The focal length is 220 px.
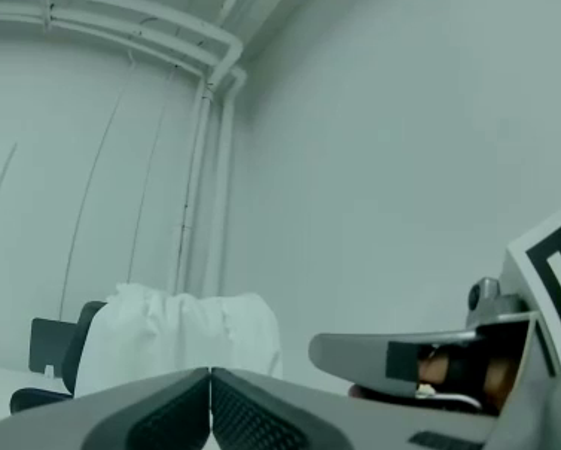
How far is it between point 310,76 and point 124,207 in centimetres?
132.8

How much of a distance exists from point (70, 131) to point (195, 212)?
2.813 feet

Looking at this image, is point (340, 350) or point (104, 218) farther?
point (104, 218)

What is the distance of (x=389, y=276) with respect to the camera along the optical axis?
2.511 ft

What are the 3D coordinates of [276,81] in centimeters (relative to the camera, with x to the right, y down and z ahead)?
(1.5, -108.4, 162.1)

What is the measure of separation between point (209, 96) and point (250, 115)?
1.337 ft

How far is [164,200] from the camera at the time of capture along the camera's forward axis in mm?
1125

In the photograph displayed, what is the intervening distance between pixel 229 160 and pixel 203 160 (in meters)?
0.206

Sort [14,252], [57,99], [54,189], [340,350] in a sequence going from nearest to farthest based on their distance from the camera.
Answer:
[340,350], [14,252], [54,189], [57,99]

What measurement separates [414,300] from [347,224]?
1.264 ft

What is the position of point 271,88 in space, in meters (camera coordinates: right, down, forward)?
(-0.023, -1.039, 1.647)

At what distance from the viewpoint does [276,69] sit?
1662 mm

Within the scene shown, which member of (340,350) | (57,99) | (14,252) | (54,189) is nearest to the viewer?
(340,350)

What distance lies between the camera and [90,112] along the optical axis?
0.942 metres

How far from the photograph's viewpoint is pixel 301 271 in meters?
1.050

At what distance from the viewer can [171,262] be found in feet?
3.226

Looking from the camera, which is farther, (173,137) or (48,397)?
(173,137)

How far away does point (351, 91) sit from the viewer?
1070 mm

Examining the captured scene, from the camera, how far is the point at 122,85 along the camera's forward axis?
111.8cm

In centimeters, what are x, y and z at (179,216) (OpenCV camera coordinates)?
(-51.4, -5.3, 108.1)

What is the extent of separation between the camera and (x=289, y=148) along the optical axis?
4.397ft

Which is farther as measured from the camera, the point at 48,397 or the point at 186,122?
the point at 186,122

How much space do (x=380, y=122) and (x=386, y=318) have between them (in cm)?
74.8
